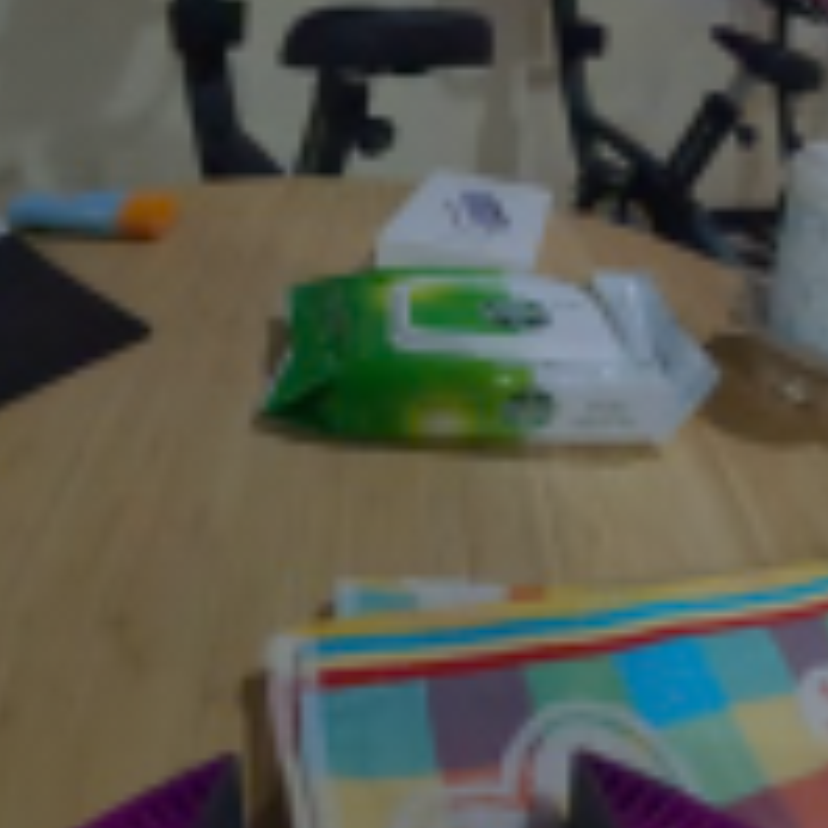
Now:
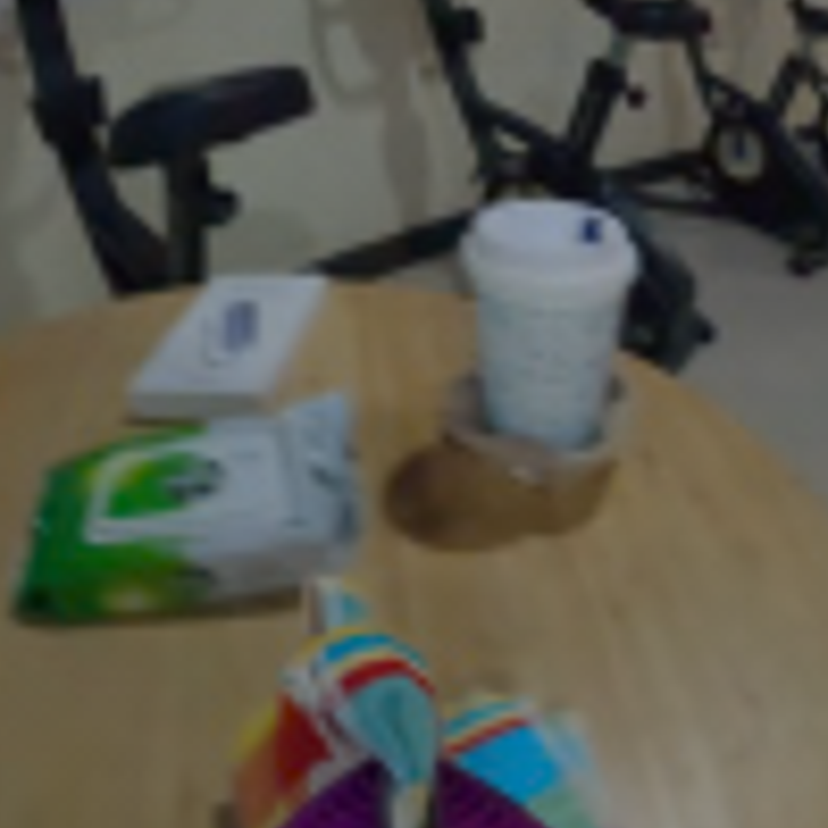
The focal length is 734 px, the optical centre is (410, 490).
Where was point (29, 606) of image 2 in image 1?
[287, 416]
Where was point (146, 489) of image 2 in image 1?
[459, 309]
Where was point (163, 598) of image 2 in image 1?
[481, 424]
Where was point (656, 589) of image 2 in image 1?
out of view
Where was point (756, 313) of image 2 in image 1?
hidden
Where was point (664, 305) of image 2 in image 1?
hidden
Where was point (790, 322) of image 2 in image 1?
out of view
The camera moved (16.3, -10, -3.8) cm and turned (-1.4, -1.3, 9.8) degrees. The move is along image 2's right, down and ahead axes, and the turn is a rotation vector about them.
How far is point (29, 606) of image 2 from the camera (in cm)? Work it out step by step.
Same point in image 1: (287, 416)
Lens distortion: too large to triangulate
Depth by eye ≈ 37.5 cm
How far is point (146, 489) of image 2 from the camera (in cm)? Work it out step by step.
Same point in image 1: (459, 309)
Lens distortion: too large to triangulate
Depth by eye ≈ 39.0 cm
